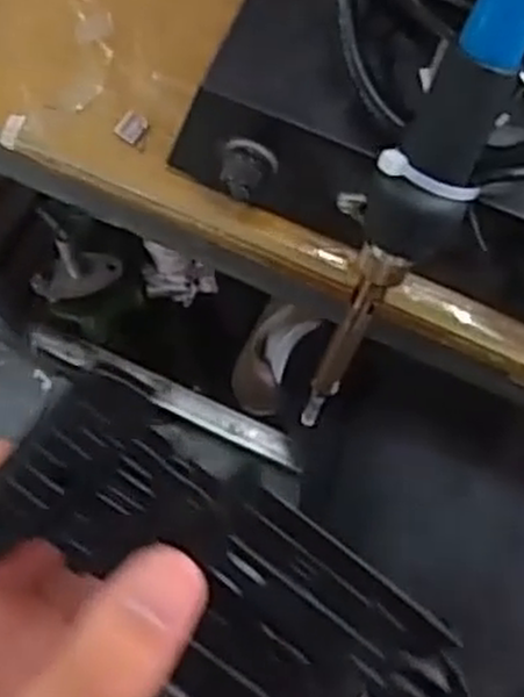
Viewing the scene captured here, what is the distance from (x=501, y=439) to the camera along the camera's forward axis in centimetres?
47.4

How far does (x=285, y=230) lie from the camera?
0.284m

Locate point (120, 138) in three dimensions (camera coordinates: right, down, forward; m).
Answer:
(-0.047, -0.069, 0.287)

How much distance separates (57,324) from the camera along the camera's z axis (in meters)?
0.870

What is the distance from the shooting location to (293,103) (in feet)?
0.774

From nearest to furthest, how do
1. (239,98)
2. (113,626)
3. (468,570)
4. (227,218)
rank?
1. (113,626)
2. (239,98)
3. (227,218)
4. (468,570)

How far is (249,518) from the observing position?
0.173 m

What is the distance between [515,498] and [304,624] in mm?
324

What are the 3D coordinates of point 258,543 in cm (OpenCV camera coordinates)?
(-0.1, 3.6, 17.4)

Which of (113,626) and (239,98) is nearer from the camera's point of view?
(113,626)

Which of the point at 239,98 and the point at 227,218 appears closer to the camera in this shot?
the point at 239,98

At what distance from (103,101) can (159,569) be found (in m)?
0.173

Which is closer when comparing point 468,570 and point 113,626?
point 113,626

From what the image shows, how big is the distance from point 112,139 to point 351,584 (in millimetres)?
169

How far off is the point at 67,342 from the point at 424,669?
72.7 cm

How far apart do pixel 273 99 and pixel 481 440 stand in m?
0.285

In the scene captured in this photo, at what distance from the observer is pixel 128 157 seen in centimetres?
28.8

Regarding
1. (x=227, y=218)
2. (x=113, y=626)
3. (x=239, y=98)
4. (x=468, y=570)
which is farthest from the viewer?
(x=468, y=570)

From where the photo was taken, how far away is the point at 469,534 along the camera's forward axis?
1.538 ft

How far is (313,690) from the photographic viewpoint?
18.8 centimetres

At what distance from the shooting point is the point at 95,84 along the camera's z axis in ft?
0.950

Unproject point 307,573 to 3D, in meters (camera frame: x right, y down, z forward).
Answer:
(0.008, 0.042, 0.177)

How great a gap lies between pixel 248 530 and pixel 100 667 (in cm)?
3.5
